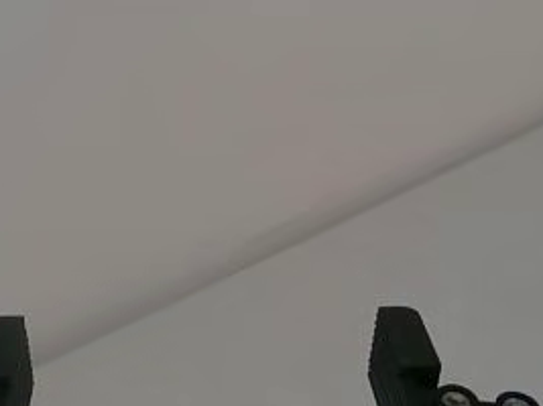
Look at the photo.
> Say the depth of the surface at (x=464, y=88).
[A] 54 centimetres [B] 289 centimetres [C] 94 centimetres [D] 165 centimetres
A
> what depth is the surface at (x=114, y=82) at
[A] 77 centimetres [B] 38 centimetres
B
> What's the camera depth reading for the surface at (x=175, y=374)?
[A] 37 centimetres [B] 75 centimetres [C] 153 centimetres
A
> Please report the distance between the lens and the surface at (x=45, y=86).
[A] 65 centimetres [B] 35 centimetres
B
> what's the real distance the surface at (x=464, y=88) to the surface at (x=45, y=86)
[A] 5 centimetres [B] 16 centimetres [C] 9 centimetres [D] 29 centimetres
D
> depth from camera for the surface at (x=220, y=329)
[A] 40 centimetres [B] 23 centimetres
A
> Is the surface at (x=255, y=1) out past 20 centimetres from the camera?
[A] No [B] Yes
B
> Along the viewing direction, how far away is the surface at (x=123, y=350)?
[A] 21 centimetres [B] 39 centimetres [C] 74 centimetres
B
